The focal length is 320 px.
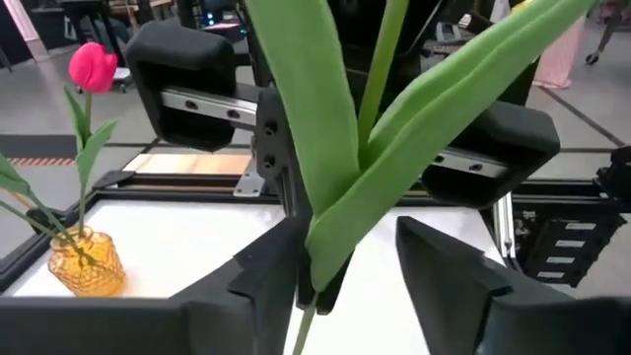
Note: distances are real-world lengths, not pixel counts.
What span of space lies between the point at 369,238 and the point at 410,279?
442 mm

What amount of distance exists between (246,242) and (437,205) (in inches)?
13.54

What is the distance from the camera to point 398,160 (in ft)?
0.267

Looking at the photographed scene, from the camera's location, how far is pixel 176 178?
26.33 inches

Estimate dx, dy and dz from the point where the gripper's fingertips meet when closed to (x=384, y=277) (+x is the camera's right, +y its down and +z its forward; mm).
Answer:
(85, 120, 349)

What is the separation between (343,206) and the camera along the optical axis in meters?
0.089

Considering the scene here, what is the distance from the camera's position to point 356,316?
0.410 metres

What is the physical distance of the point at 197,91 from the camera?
5.87 inches

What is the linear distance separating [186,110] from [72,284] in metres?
0.397

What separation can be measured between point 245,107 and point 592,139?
324.1cm

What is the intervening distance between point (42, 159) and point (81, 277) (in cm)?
297.6

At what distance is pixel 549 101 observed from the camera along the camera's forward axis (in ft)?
10.313

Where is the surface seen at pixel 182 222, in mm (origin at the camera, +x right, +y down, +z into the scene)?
(-246, 76, 579)

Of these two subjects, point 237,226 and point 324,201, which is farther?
point 237,226

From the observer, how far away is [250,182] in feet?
2.084

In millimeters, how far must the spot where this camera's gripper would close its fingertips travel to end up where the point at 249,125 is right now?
80

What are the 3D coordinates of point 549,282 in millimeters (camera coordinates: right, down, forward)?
(473, 208, 644)

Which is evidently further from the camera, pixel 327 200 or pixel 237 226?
pixel 237 226

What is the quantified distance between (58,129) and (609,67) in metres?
6.113

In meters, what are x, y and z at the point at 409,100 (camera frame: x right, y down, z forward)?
(0.024, -0.021, 0.083)

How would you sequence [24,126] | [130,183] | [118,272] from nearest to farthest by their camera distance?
1. [118,272]
2. [130,183]
3. [24,126]

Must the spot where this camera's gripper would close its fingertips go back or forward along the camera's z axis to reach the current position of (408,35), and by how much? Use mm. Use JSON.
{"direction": "forward", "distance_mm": 23}

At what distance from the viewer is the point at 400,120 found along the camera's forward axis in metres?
0.083

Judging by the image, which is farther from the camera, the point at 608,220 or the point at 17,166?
the point at 17,166

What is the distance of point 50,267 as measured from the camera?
1.325 feet

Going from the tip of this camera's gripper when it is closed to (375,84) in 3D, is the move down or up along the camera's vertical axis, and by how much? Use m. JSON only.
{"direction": "up", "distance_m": 0.045}

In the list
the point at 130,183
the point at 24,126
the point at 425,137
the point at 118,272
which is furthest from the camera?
the point at 24,126
